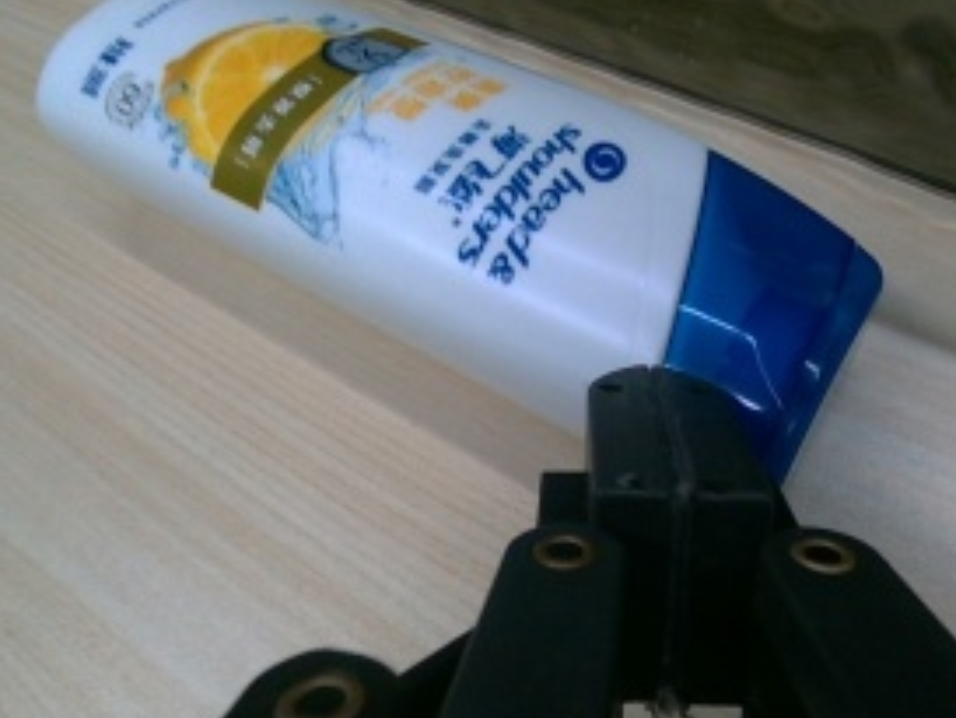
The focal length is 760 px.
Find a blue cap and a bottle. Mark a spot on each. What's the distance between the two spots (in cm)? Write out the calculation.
Blue cap: at (782, 285), depth: about 11.5 cm
Bottle: at (530, 229), depth: about 12.1 cm
Difference in the image plane: about 4.0 cm
Depth difference = 12.1 - 11.5 = 0.6 cm
Distance = sqrt(difference in the image plane^2 + depth difference^2) = sqrt(4.0^2 + 0.6^2) = 4.0 cm
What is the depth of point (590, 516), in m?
0.076
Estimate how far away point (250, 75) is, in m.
0.139
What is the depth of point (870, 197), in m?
0.151
